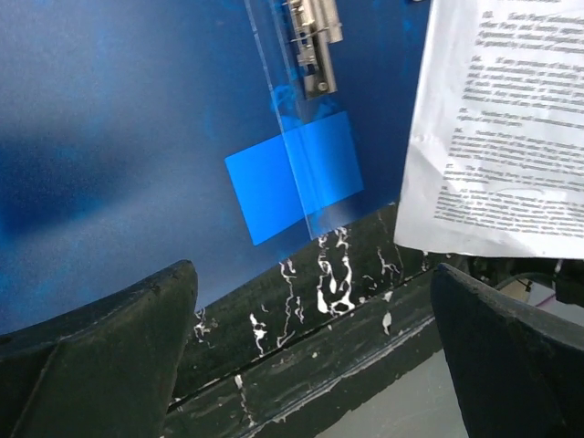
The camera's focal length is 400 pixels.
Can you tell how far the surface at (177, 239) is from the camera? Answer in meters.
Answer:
0.281 meters.
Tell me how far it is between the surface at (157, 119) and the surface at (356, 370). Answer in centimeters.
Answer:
30.8 centimeters.
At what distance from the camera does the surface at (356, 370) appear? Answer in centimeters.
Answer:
40.6 centimeters.
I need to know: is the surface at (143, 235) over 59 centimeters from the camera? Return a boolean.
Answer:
False
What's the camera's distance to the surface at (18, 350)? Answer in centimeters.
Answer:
7.0 centimeters.
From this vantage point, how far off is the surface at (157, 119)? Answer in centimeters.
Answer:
25.5 centimeters.
